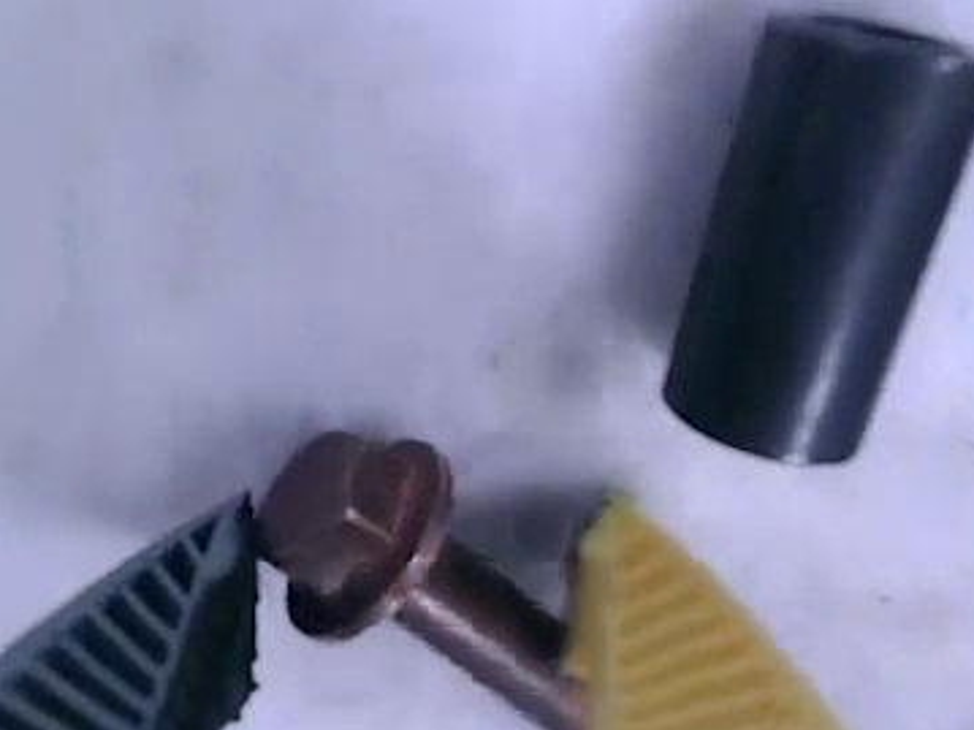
Give an estimate of the overall length of the loose black sleeve. (in mm)
=> Approx. 37 mm.
How wide do my fingers need to spread to hold the loose black sleeve? (in mm)
=> Approx. 18 mm.
How far away does the loose black sleeve sit from the point where this was shot? (in mm)
=> Approx. 100 mm.
Looking at this photo, what's the depth of the copper bolt? (in mm)
=> Approx. 110 mm.
